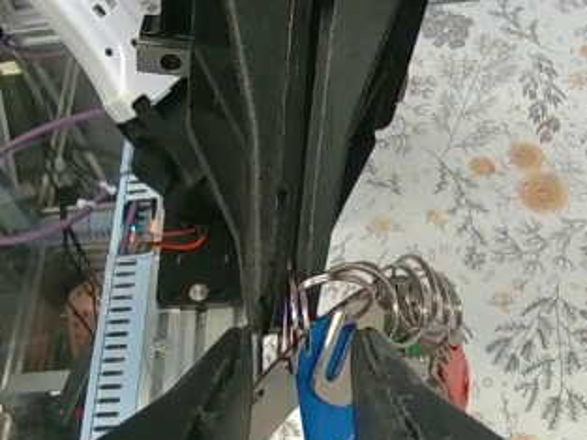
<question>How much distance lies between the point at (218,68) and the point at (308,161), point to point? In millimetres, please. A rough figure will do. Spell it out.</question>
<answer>Forty-two millimetres.</answer>
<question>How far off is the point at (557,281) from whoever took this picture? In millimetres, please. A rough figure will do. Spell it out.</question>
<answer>Five hundred fifty-seven millimetres.</answer>
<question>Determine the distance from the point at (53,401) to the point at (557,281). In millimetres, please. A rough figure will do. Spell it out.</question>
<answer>Three hundred ninety-six millimetres.</answer>
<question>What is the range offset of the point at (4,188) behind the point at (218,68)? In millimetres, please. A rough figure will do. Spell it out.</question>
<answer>Four hundred ninety-nine millimetres.</answer>
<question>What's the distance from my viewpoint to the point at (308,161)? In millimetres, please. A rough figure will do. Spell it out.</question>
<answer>One hundred sixty-one millimetres.</answer>
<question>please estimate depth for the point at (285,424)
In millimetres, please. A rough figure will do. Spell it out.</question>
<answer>Five hundred twenty-one millimetres.</answer>
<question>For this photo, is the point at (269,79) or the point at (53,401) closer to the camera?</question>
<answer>The point at (269,79).</answer>
